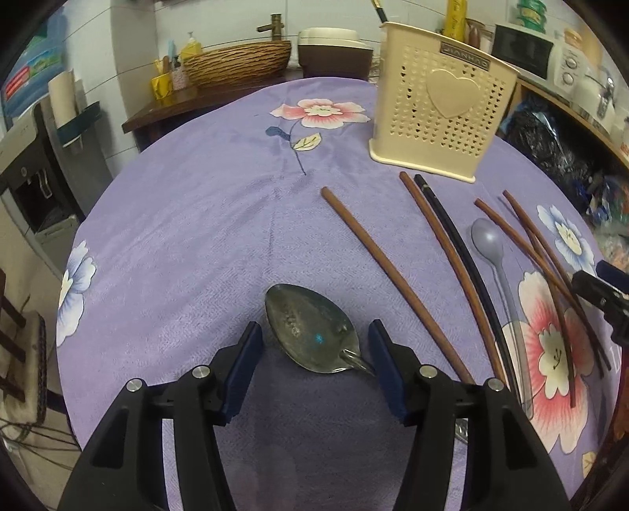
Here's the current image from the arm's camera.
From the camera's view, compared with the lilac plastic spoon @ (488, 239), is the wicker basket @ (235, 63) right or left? left
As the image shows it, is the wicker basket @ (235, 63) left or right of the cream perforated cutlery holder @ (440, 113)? left
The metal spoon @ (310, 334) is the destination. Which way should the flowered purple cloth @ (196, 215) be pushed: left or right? right
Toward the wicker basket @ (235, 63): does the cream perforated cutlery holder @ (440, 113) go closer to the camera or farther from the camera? farther
